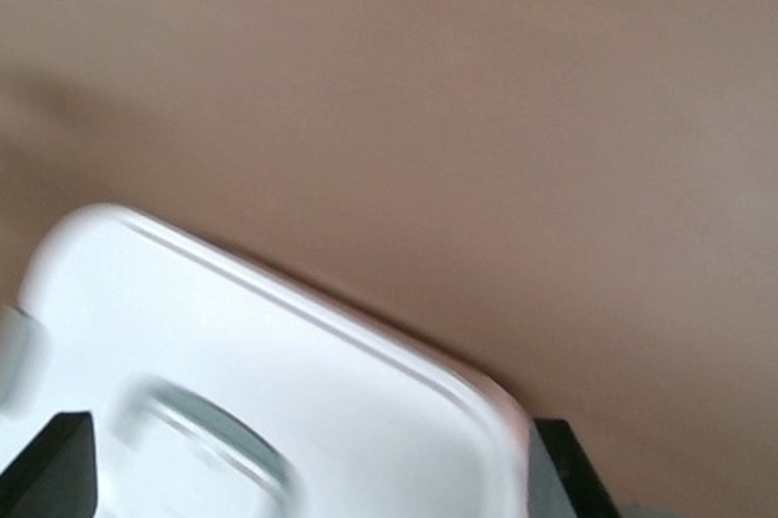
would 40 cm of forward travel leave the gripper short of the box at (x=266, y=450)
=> no
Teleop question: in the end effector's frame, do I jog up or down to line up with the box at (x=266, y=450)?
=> down
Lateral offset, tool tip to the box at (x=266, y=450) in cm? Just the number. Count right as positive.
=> -4.0
